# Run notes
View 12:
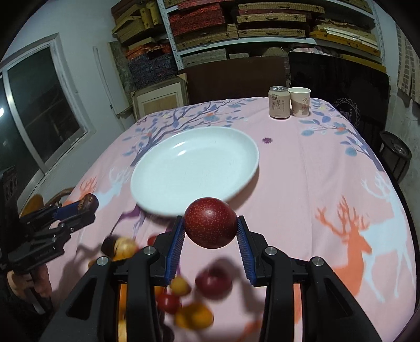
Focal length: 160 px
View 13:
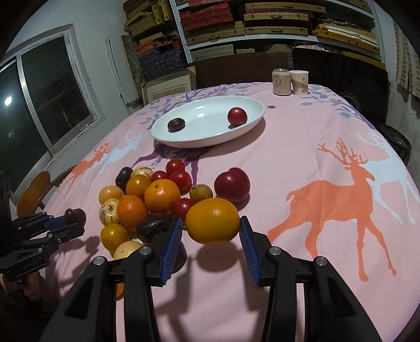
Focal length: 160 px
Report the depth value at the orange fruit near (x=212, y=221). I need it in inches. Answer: Approx. 4.1 in
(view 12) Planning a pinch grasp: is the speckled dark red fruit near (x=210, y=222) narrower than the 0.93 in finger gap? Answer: Nope
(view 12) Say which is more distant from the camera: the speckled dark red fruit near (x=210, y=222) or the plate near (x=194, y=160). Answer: The plate
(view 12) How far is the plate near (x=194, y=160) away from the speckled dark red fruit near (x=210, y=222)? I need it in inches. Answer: Approx. 10.3 in
